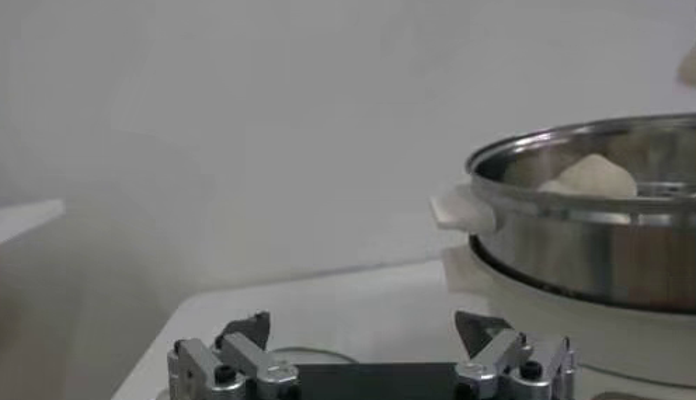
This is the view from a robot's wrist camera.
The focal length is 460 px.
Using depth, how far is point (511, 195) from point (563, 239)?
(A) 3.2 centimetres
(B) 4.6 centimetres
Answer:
B
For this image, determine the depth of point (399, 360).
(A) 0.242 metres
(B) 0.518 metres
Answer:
B
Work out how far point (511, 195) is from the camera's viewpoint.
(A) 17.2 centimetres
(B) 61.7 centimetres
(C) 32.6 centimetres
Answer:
C
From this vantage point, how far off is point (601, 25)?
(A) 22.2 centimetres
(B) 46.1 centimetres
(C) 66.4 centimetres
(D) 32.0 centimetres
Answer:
C
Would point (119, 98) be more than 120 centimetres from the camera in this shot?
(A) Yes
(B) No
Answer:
B
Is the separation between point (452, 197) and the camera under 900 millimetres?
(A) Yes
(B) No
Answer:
A
